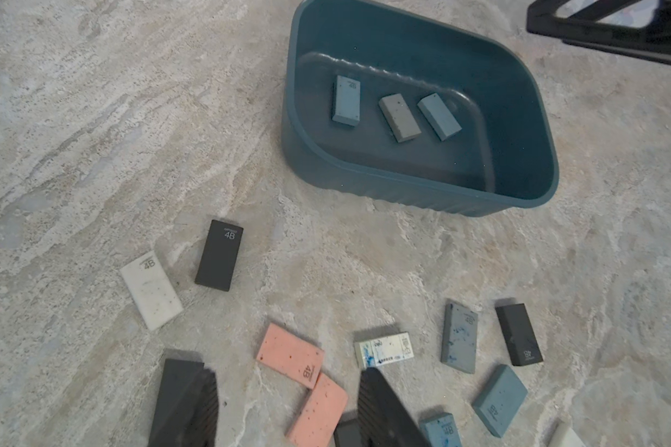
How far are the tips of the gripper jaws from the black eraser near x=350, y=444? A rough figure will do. I'd put it at 0.19 meters.
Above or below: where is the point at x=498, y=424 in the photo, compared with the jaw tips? In the photo, the point at x=498, y=424 is below the jaw tips.
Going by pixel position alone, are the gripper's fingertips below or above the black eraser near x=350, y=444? The gripper's fingertips appear above the black eraser near x=350, y=444 in the photo.
